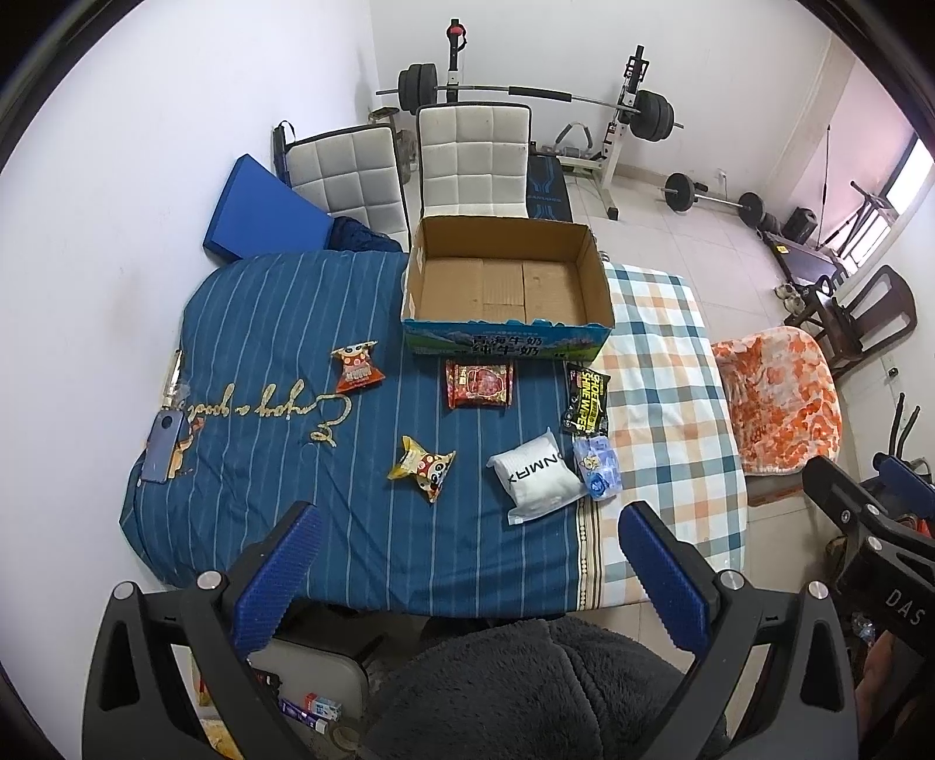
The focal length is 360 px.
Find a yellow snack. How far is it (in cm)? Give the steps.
Pixel: (422, 466)
Edge pixels: (399, 461), (444, 477)
Apparent span = sqrt((444 - 399)^2 + (477 - 461)^2) = 48 px
Actual span: about 6.9 cm
Depth = focal length * actual span / apparent span = 360 * 6.9 / 48 = 51.8 cm
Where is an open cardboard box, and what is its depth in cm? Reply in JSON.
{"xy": [506, 279], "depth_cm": 68.9}
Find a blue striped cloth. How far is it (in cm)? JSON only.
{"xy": [263, 363], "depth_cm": 59.7}
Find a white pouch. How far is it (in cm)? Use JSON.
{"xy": [538, 474], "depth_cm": 48.9}
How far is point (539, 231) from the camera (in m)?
0.640
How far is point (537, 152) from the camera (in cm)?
182.8
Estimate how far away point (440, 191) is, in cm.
118.9
